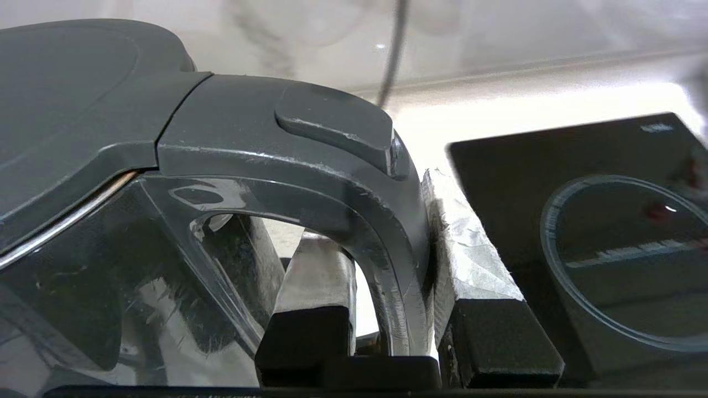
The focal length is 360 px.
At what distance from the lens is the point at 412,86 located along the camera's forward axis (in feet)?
1.496

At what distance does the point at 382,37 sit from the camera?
393 millimetres

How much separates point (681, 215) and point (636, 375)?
7.53 inches

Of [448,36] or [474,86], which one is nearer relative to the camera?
[448,36]

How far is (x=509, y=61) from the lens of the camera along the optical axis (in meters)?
0.446

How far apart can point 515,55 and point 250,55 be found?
0.316m

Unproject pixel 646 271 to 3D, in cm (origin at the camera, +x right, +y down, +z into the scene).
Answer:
(29.5, 6.6, 35.4)

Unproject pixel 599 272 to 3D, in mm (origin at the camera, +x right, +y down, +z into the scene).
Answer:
(248, 67, 355)

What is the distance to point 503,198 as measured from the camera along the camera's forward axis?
1.333 ft

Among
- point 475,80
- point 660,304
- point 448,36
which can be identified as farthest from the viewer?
point 475,80

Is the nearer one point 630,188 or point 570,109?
point 630,188

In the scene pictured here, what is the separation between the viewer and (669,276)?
351 mm

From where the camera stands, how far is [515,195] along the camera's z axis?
407 millimetres

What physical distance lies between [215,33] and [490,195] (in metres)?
0.341

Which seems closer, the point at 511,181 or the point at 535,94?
the point at 511,181

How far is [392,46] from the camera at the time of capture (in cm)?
40.4

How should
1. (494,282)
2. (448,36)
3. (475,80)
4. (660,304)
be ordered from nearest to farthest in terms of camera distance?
(494,282)
(660,304)
(448,36)
(475,80)

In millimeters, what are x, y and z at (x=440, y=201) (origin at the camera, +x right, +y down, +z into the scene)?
(25, -1, 102)

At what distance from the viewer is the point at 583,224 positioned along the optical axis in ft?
1.261

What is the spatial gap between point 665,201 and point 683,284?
9.9 cm

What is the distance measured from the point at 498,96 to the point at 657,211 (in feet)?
0.731

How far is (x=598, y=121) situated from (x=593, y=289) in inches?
9.31

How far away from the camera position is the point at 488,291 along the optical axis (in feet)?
0.255
